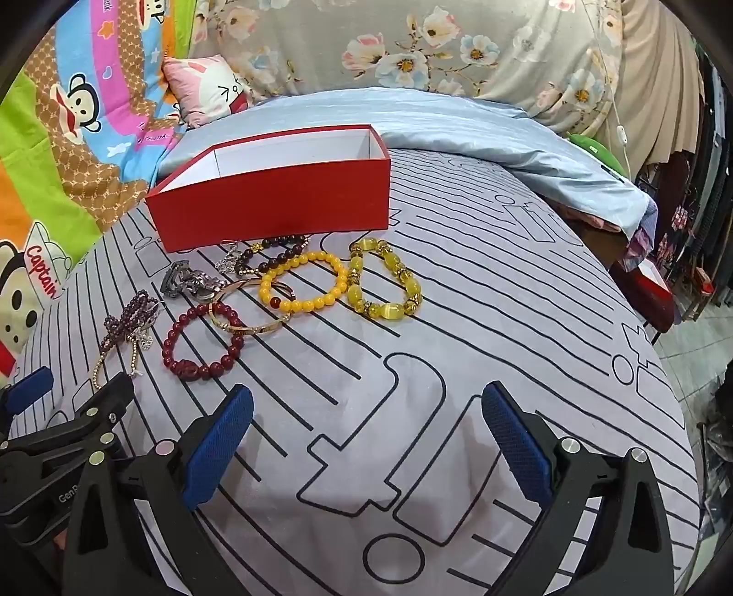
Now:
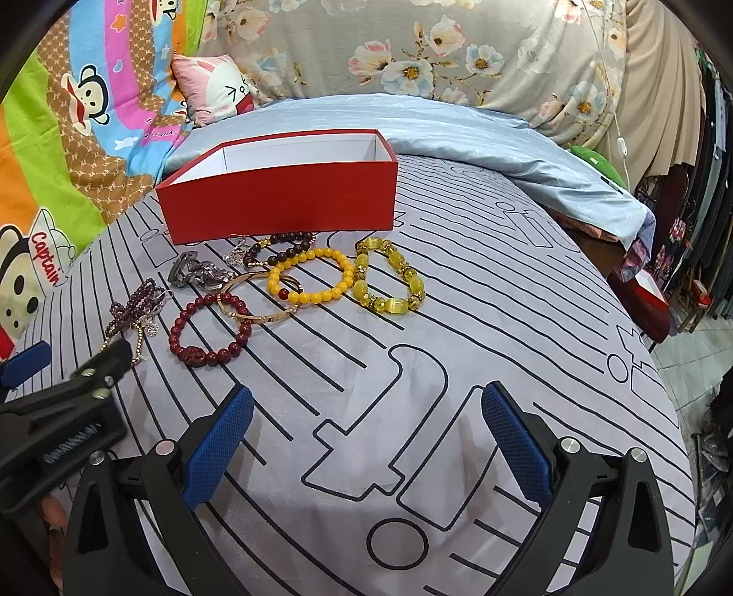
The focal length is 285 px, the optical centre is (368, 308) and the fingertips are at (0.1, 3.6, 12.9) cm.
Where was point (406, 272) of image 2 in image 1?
[402, 274]
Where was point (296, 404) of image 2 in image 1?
[290, 418]
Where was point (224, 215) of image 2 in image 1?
[216, 220]
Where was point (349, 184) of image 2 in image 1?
[340, 183]
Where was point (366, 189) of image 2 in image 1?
[360, 188]
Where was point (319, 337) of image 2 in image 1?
[312, 347]
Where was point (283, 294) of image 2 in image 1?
[275, 302]
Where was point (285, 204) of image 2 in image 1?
[275, 207]
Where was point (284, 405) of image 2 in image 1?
[277, 420]
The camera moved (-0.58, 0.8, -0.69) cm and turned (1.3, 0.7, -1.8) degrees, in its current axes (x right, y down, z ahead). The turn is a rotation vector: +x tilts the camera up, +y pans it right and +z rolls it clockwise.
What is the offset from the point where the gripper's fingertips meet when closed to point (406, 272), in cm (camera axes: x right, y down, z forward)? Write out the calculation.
In image 1: (402, 274)
Lens distortion: small
With the camera's turn undone = (402, 274) rotated by (-1.3, -0.7, 1.8) degrees = (399, 282)
Parallax in y = 282 − 272 = 10 px
Pixels from centre = 282 − 308 = -26 px
Depth = (focal length × move down − pixels from centre × move ahead) ÷ parallax = (285 × 0.8 − (-26) × (-0.69)) ÷ 10 = (228 − 17.94) ÷ 10 = 210.06 ÷ 10 = 21.0 cm
Right of the camera = (x − centre x) × depth ÷ focal length = (406 − 368) × 21.0 ÷ 285 = 2.8 cm
Down from the camera = (y − centre y) × depth ÷ focal length = (272 − 308) × 21.0 ÷ 285 = -2.7 cm
Offset = (right, down, depth) − fingertips = (2.8, -2.7, 21.0) − (0.1, 3.6, 12.9) = (2.7, -6.3, 8.1) cm
If I closed now, would that point be between the fingertips? no
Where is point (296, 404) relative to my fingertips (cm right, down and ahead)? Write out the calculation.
In image 1: (290, 418)
Lens distortion: too large to triangulate
Estimated depth ≈ 13.6 cm
Right of the camera ≈ -3.6 cm
Down from the camera ≈ 4.9 cm
Offset = (right, down, depth) − fingertips = (-3.6, 4.9, 13.6) − (0.1, 3.6, 12.9) = (-3.7, 1.3, 0.7) cm
If I closed now, would that point be between the fingertips? maybe
